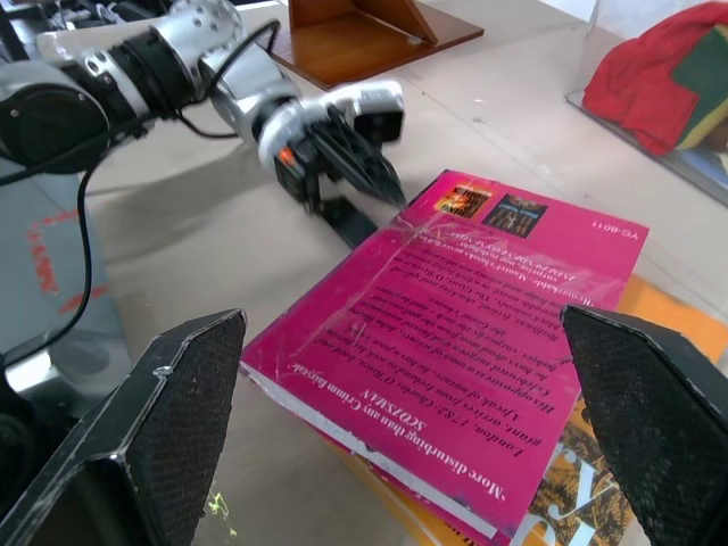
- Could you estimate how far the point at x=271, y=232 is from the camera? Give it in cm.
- 35.5 centimetres.
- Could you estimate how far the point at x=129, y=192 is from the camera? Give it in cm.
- 38.7 centimetres.
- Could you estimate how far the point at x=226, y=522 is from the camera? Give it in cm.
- 21.8 centimetres.
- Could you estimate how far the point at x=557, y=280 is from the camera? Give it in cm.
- 25.7 centimetres.
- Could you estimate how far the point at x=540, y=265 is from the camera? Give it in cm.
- 26.7 centimetres.
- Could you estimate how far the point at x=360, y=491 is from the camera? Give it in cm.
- 22.9 centimetres.
